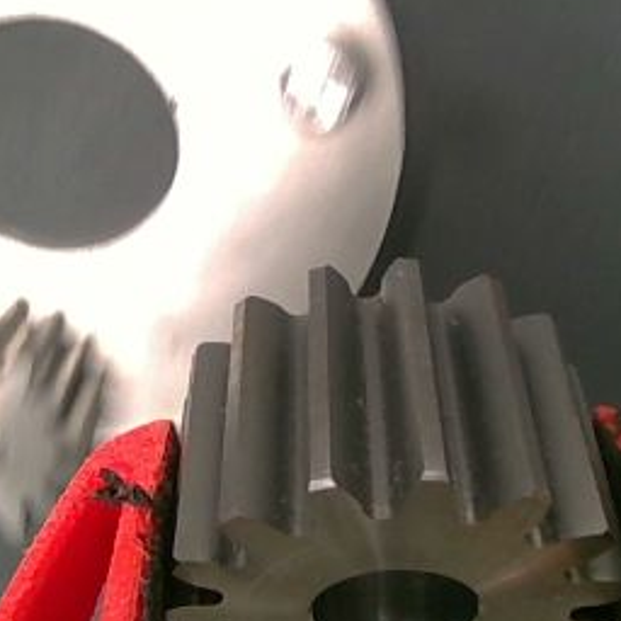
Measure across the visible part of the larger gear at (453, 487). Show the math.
Actual span ≈ 3.7 cm
Edge pixels: (183, 478), (607, 493)
Span in the image = sqrt((607 - 183)^2 + (493 - 478)^2) = 424 px
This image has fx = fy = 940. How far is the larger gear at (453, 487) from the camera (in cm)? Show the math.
Distance from the camera = focal length * actual span / span in the image = 940 * 3.7 / 424 = 8.2 cm
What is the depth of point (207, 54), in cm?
17.7
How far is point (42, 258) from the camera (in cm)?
18.7
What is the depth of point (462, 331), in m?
0.089
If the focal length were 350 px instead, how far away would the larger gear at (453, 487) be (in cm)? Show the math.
Distance from the camera = focal length * actual span / span in the image = 350 * 3.7 / 424 = 3.1 cm
